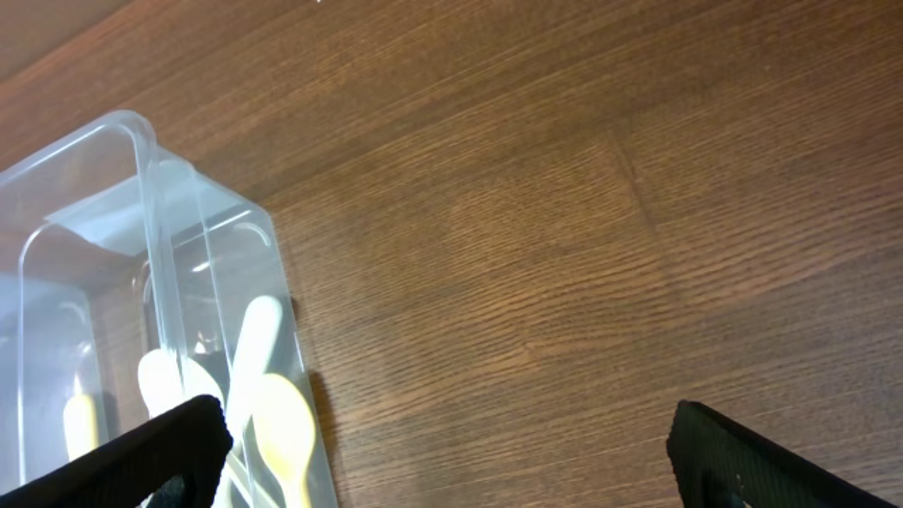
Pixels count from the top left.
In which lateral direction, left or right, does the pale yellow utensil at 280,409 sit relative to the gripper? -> Hmm, left.
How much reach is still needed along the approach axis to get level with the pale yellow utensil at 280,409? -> The pale yellow utensil at 280,409: 10.9 cm.
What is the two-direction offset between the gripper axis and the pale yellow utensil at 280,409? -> You'd move 8.7 cm left and 10.1 cm down.
